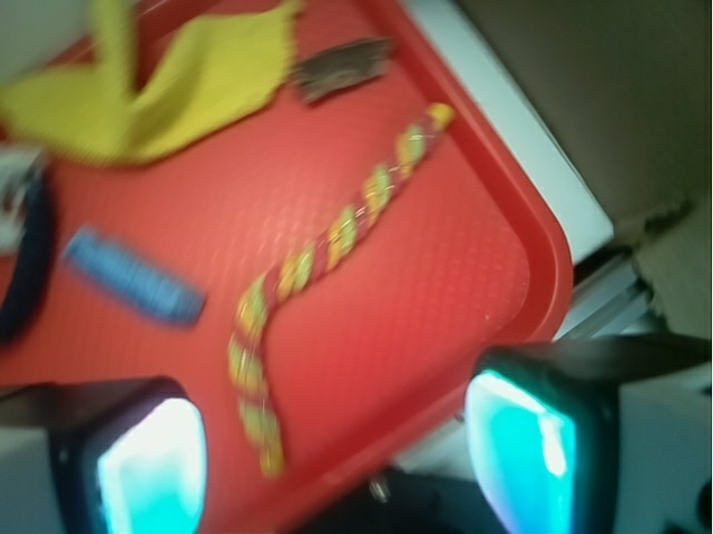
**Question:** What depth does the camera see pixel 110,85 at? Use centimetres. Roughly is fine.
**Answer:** I'd estimate 19 centimetres.

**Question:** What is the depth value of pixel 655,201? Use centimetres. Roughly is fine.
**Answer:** Approximately 18 centimetres.

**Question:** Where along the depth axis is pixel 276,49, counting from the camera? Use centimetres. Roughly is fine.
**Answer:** Estimated at 22 centimetres.

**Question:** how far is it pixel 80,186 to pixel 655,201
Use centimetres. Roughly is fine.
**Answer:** My estimate is 33 centimetres.

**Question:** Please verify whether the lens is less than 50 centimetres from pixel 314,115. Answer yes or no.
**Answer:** Yes

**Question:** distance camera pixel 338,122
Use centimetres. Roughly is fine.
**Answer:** The camera is 22 centimetres from pixel 338,122.

